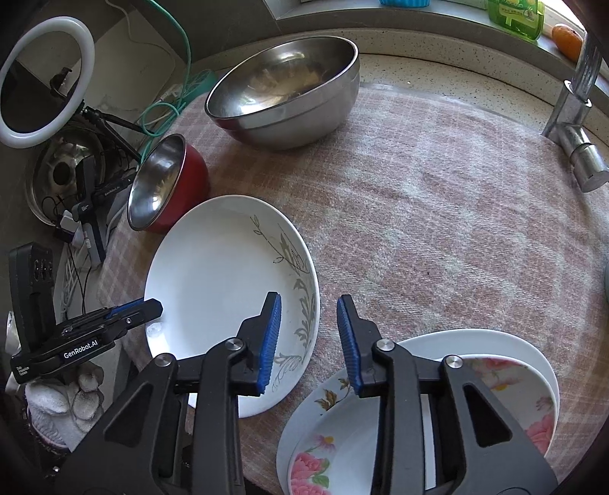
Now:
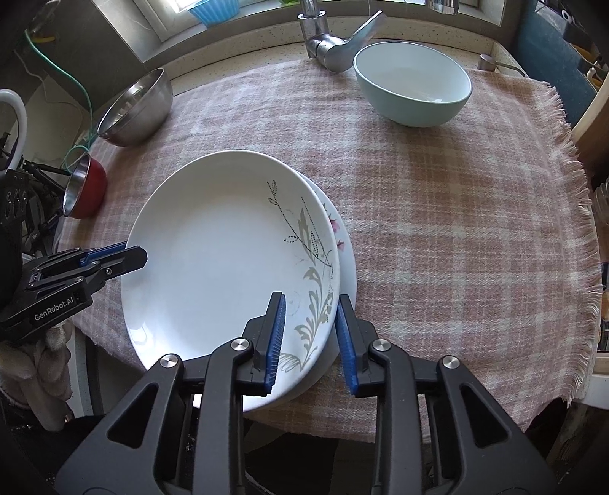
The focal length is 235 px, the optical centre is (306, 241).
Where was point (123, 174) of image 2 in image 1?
[245, 193]
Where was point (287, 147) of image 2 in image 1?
[540, 308]
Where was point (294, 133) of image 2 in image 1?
[550, 287]
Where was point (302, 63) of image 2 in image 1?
[543, 143]
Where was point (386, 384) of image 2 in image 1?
on the gripper
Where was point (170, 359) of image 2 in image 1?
on the gripper
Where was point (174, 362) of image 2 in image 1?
on the gripper
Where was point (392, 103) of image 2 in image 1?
out of view
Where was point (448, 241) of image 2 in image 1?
out of view
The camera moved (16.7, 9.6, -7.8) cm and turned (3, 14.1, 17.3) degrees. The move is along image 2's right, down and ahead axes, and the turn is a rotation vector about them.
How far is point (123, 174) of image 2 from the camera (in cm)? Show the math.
Same point in image 1: (245, 193)
Lens distortion: too large to triangulate
Depth ≈ 27.5 cm
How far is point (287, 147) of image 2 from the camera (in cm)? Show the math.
Same point in image 1: (540, 308)
Lens distortion: too large to triangulate
Depth ≈ 21.5 cm
